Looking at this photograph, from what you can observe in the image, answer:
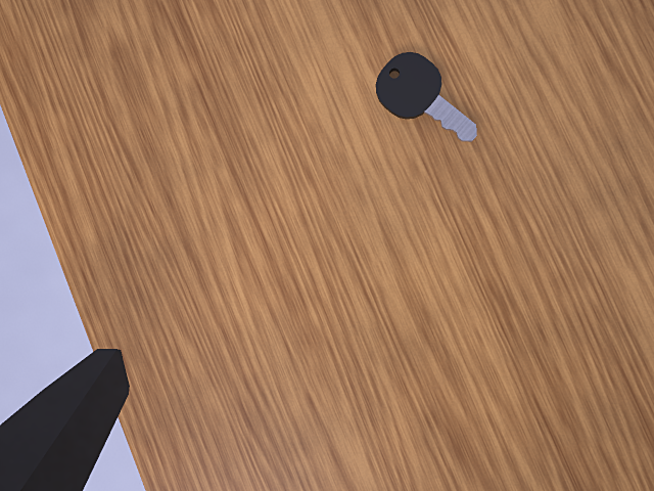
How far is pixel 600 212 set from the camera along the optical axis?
17.2 cm

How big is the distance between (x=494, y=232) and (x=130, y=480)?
0.184m

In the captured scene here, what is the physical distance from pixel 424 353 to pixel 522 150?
8.6 centimetres

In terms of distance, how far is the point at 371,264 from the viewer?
0.606 feet

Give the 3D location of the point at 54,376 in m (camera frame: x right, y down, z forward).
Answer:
(-0.121, 0.058, 0.205)

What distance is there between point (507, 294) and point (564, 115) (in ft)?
0.232

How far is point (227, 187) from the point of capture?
19.4cm

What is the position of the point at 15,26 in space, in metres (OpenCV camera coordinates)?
(-0.141, -0.099, 0.210)

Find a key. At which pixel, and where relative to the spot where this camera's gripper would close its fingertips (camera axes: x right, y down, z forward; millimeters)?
[420,94], offset (23, -82, 89)

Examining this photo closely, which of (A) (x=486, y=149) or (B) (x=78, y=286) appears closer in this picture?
(A) (x=486, y=149)

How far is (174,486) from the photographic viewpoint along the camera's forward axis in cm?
19.6

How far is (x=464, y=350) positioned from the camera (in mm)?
179

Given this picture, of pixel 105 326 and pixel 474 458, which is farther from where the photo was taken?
pixel 105 326

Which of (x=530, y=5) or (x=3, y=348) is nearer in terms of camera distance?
(x=530, y=5)

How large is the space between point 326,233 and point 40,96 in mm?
144

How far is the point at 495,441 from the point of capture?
0.581 ft

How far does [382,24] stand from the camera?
0.185m

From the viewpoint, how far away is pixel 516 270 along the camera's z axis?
177mm
